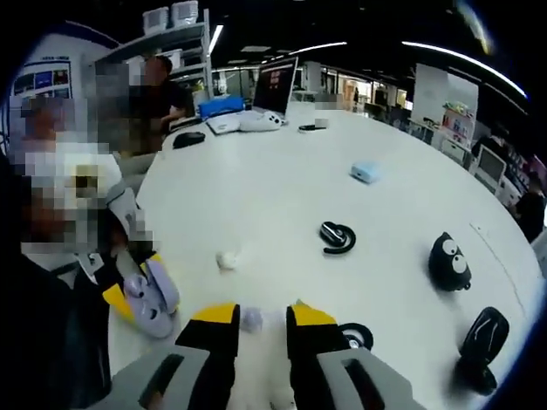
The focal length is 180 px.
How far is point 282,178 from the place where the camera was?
11.64 inches

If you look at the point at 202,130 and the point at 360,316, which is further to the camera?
the point at 202,130

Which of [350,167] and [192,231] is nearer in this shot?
[192,231]

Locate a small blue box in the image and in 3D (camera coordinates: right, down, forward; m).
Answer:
[365,173], at (0.157, -0.057, 0.286)

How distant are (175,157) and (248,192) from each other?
0.271 meters

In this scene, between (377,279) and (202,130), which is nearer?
(377,279)

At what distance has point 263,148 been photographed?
41.1 cm

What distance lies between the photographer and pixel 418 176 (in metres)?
0.334

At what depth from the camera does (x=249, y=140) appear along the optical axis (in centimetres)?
46.4

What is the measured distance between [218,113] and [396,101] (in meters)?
5.248

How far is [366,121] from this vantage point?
823 mm

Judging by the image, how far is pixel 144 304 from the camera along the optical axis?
93mm

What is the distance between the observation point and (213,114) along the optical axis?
854mm

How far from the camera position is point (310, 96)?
15.843ft

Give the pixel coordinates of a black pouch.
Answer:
[484,333]

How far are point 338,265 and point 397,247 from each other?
0.279ft

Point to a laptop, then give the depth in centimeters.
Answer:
[274, 89], 62.3 centimeters

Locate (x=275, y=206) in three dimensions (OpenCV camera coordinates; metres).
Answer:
(0.002, 0.002, 0.238)

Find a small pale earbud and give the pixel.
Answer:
(227, 260)

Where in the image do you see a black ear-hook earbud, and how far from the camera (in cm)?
(335, 236), 18.3 cm

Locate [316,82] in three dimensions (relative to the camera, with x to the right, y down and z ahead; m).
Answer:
(1.305, -3.700, 4.539)

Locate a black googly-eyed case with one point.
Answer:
(450, 262)

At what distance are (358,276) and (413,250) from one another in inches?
3.63
